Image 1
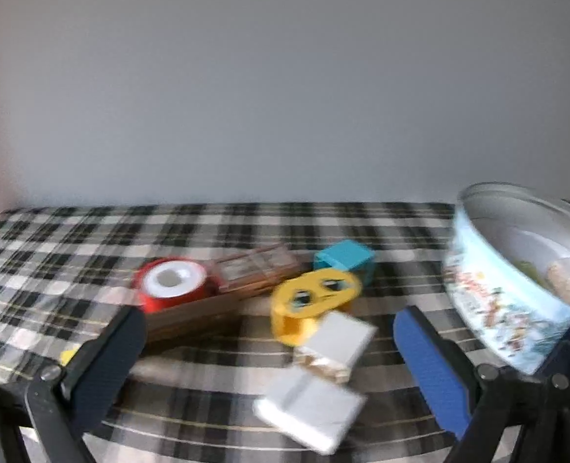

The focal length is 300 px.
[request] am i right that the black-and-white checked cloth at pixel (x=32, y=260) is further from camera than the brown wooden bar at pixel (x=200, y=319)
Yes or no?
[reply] yes
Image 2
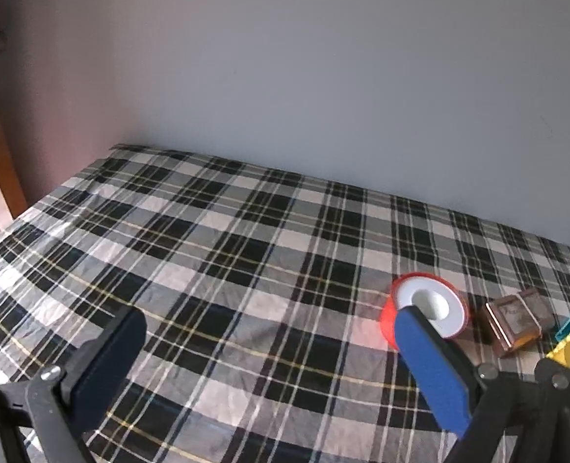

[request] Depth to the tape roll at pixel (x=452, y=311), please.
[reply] 15.7 centimeters
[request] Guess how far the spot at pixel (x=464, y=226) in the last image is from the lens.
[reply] 27.0 centimeters
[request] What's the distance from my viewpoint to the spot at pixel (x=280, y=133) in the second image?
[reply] 30.4 centimeters
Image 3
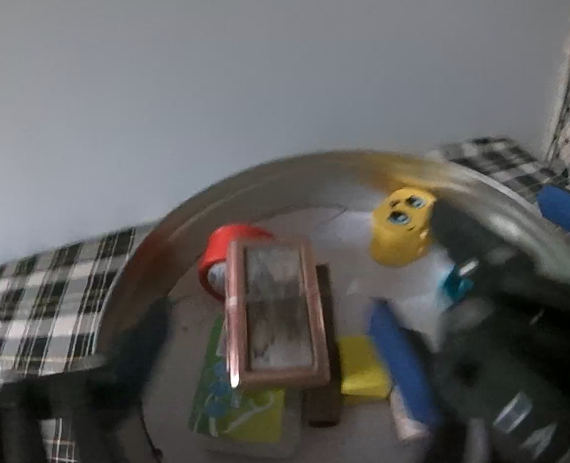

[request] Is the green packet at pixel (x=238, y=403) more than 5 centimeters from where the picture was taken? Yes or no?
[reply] yes
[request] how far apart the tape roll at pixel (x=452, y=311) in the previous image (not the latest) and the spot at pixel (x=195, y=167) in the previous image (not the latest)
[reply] 27.9 centimeters
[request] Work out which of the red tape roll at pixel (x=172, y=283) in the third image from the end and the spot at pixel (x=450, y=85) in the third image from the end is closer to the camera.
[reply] the red tape roll at pixel (x=172, y=283) in the third image from the end
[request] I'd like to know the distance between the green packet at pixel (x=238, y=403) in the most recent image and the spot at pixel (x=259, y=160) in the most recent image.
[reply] 24.1 centimeters
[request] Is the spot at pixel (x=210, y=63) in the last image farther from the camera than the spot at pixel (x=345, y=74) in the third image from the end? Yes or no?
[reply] no
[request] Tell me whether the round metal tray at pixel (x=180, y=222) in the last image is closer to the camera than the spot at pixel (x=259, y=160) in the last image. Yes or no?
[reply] yes
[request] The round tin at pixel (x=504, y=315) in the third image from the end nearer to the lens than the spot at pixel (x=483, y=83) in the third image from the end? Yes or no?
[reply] yes
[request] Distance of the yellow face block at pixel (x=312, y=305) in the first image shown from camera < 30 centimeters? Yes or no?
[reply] yes
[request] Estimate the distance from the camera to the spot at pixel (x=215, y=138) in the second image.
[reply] 32.8 centimeters
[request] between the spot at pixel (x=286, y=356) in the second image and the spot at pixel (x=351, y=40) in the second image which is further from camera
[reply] the spot at pixel (x=351, y=40) in the second image
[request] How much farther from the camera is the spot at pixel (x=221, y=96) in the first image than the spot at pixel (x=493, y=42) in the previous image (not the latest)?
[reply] 12.9 centimeters
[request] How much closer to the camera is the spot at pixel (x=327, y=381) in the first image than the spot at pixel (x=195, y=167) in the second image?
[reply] 16.5 centimeters
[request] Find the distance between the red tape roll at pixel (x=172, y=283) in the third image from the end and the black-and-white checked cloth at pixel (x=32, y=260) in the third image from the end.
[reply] 20.3 centimeters
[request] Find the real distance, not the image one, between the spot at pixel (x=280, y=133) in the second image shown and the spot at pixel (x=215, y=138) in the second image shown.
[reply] 8.1 centimeters
